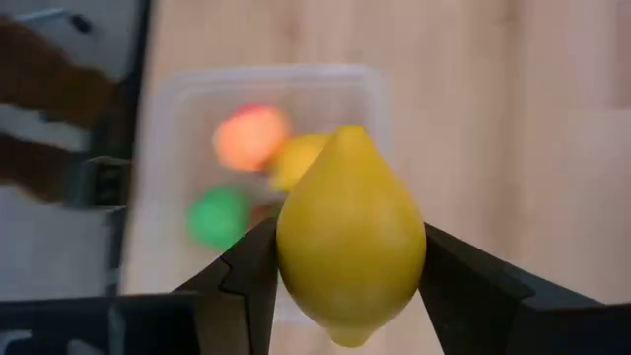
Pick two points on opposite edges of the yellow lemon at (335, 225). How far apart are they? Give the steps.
True size ≈ 4.4 cm
Edge pixels: (300, 177), (400, 311)
Size in the image = √((400 - 300)² + (311 - 177)²) = 167 px
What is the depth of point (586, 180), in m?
0.241
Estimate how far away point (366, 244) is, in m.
0.076
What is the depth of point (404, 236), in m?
0.079
